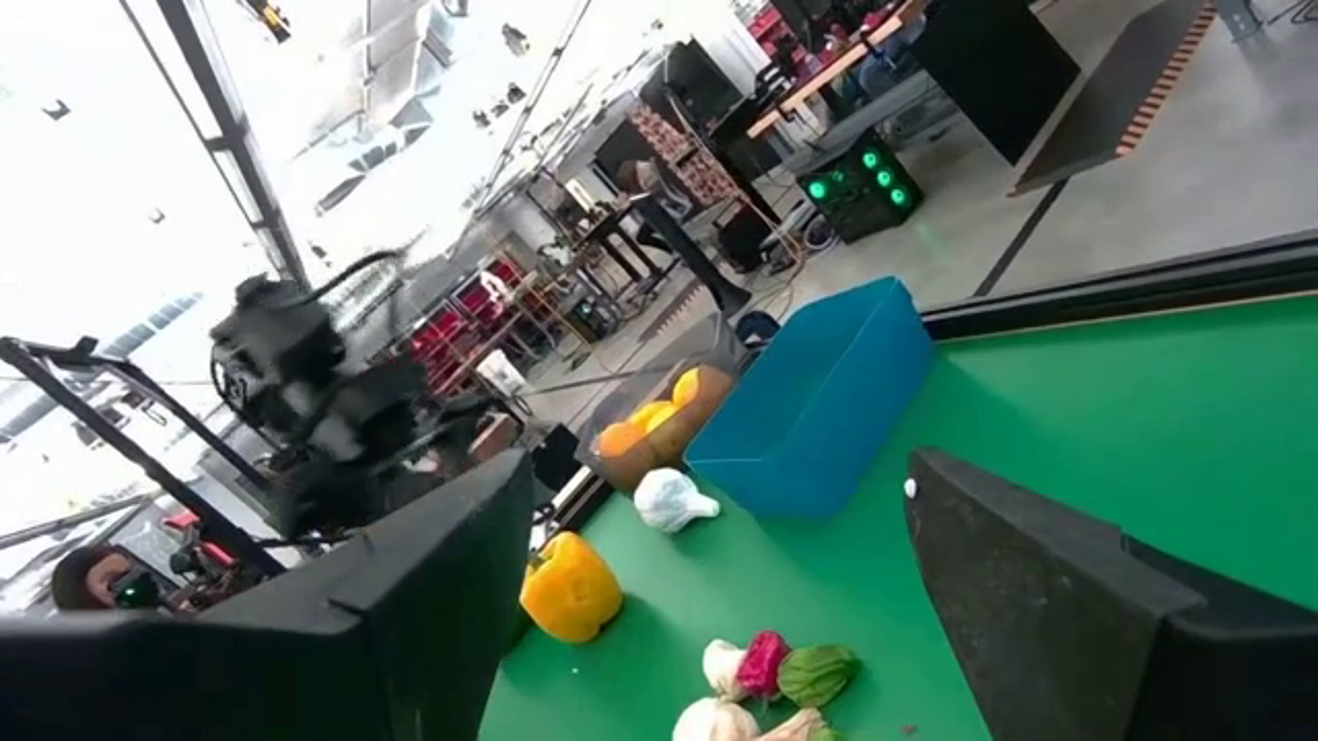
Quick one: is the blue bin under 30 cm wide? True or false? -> true
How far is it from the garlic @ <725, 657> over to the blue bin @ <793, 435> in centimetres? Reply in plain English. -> ~13.9 cm
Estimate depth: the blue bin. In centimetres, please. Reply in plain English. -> Close to 42.4 cm.
